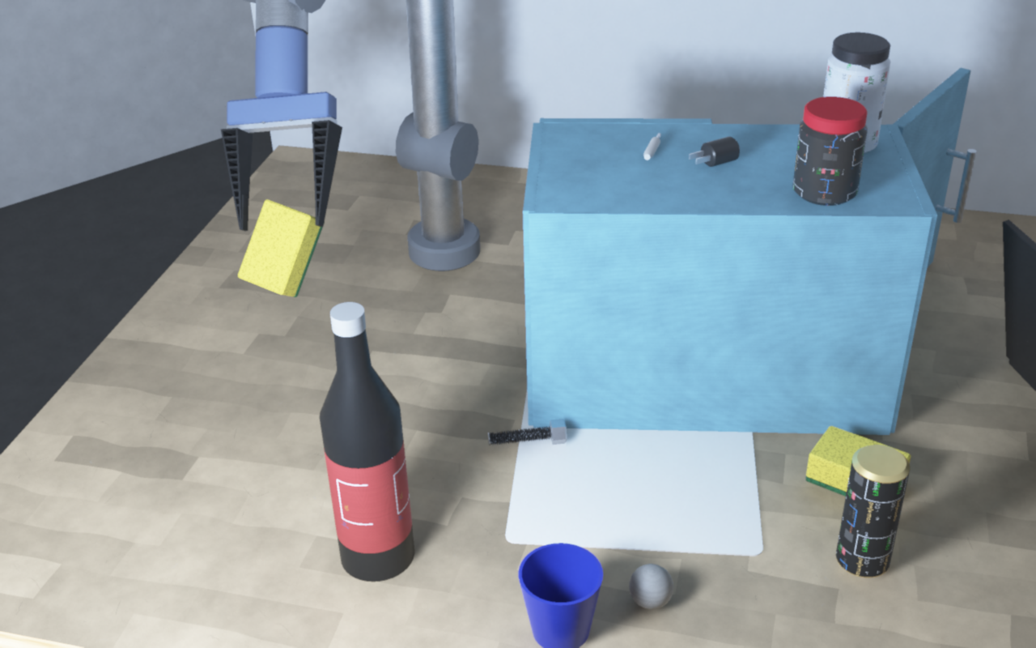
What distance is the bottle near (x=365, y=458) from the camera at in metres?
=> ~1.13 m
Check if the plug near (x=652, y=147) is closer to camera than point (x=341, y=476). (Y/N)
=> N
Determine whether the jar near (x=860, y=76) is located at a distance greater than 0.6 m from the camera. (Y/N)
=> Y
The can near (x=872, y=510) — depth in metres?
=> ~1.15 m
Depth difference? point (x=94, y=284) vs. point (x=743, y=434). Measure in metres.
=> ~1.48 m
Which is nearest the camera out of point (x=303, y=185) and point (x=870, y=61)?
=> Point (x=870, y=61)
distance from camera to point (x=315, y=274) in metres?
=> ~1.70 m
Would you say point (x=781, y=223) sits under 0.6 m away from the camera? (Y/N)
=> N
